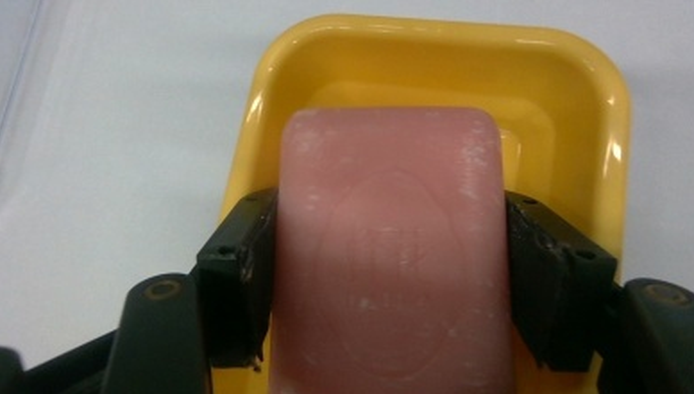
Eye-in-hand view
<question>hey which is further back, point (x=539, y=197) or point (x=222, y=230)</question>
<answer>point (x=539, y=197)</answer>
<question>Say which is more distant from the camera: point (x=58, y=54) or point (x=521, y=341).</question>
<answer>point (x=58, y=54)</answer>
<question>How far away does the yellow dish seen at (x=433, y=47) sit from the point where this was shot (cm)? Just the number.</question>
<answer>10.5</answer>
